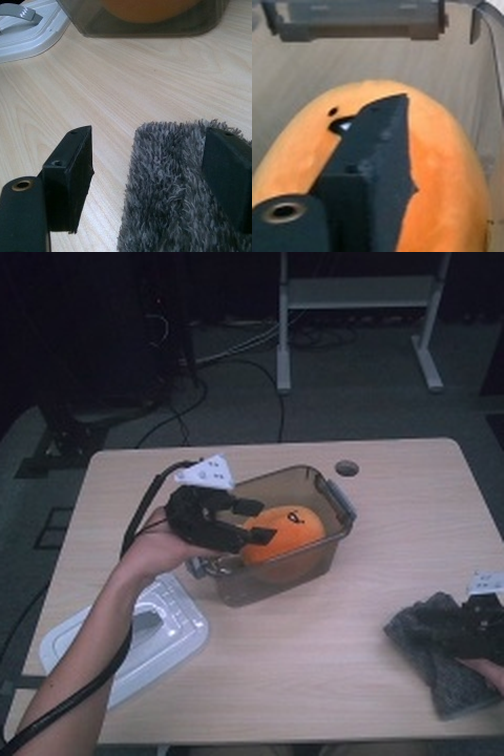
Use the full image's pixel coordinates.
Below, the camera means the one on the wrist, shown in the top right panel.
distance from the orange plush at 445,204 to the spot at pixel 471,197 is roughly 1.7 centimetres
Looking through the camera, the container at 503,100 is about 19.5 centimetres away.
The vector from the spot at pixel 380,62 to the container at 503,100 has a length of 10.5 centimetres.
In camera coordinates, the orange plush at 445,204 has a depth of 21.0 centimetres.
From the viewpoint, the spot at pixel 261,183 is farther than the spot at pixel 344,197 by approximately 16.3 centimetres.
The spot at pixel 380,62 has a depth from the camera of 28.2 centimetres.
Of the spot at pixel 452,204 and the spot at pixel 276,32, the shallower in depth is the spot at pixel 452,204.
